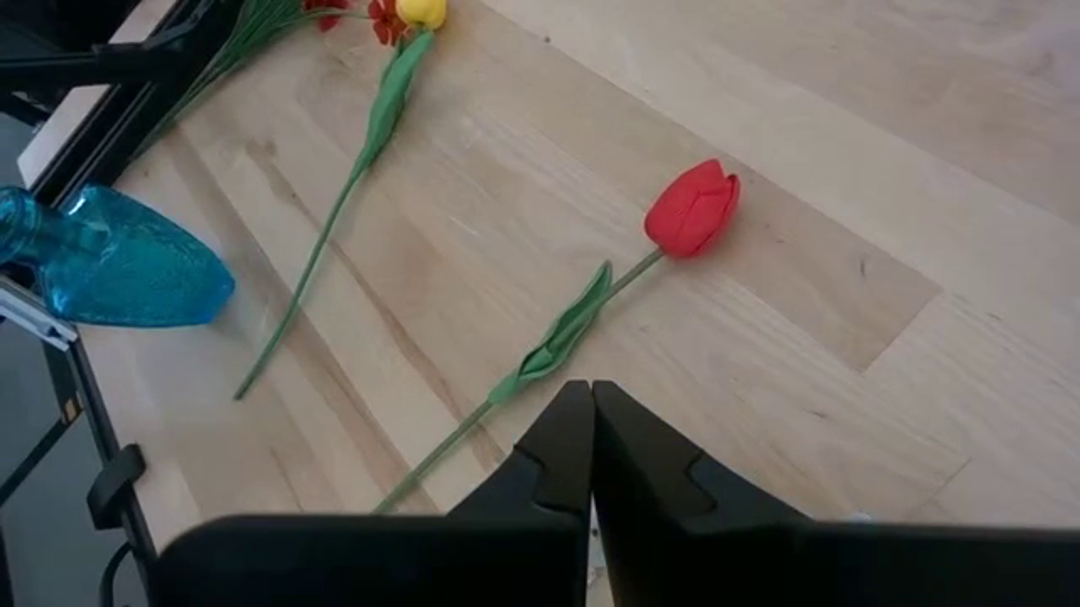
Prompt: After a horizontal flip of the picture, which one should I tell a viewer is the rightmost, the blue vase at (129, 272) or the red tulip at (692, 213)?
[A] the red tulip [B] the blue vase
Response: [B] the blue vase

Prompt: Starting at the red tulip at (692, 213) in the picture, which horizontal direction leads toward the blue vase at (129, 272), right or left?
[A] right [B] left
Response: [B] left

